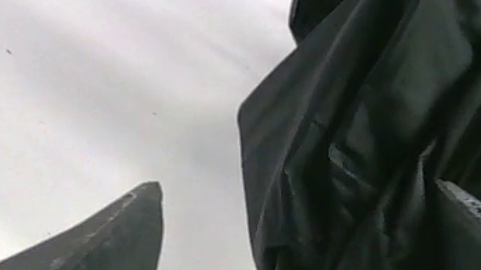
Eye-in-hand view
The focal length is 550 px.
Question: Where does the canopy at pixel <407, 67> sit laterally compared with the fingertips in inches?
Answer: right 1.1 in

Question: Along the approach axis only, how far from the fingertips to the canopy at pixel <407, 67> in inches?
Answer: about 0.3 in

